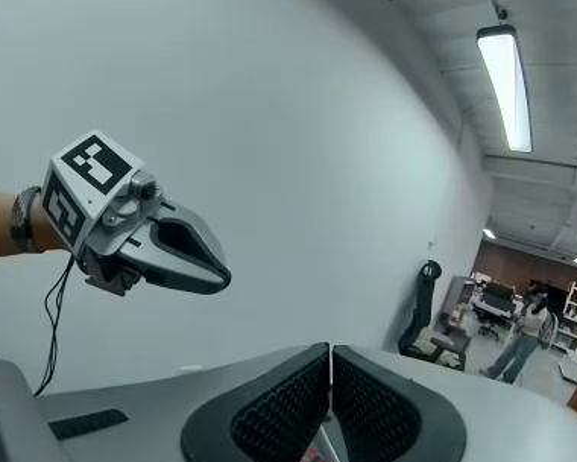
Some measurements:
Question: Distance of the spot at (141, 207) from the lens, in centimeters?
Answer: That's 22.3 centimeters.

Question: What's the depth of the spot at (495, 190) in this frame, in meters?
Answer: I'd estimate 2.795 meters.

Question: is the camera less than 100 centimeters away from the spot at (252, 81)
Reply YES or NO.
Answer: YES

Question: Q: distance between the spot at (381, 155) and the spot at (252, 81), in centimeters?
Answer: About 76.5 centimeters apart.

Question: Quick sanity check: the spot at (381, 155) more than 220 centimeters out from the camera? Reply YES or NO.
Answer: NO

